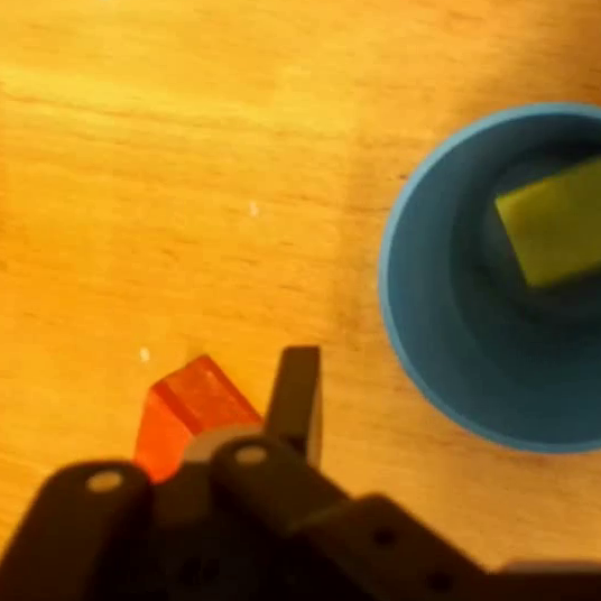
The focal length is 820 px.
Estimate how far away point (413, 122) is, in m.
0.28
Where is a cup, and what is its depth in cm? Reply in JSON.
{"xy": [556, 404], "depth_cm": 21.3}
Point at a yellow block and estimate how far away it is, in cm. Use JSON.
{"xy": [573, 222], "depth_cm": 24.3}
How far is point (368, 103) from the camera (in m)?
0.28
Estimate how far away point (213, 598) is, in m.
0.12
